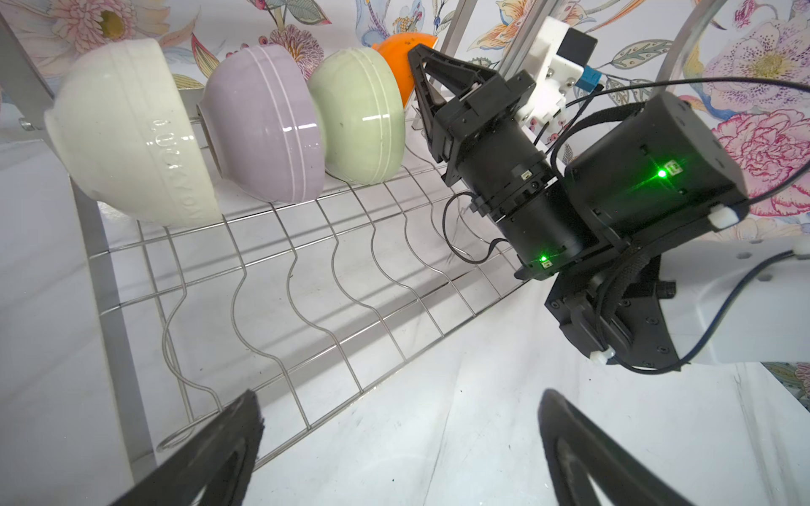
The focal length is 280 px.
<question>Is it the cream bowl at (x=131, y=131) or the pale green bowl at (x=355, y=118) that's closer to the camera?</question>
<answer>The cream bowl.</answer>
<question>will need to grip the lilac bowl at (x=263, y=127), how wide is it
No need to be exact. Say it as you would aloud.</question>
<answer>Seven centimetres.</answer>
